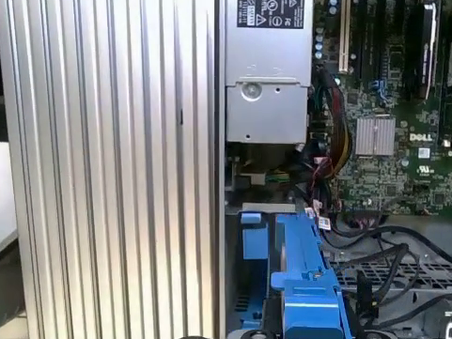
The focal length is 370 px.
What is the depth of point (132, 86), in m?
0.472
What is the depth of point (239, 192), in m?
0.334
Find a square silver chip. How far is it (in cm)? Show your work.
Position in the image: (376, 130)
Edges: (375, 116), (375, 155)
Apparent size = 155 - 116 = 39 px
Real size ≈ 4.5 cm
Depth = focal length * real size / apparent size = 370 * 4.5 / 39 = 42.7 cm
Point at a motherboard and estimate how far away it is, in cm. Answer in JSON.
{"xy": [451, 63], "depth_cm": 42.5}
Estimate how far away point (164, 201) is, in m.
0.487
